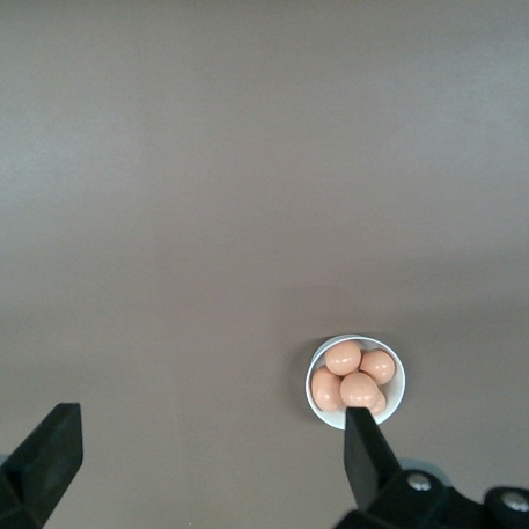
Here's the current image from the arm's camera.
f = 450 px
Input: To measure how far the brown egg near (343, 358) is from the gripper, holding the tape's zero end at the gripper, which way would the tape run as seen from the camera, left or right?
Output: Right
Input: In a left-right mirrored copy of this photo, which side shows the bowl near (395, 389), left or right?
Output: Left
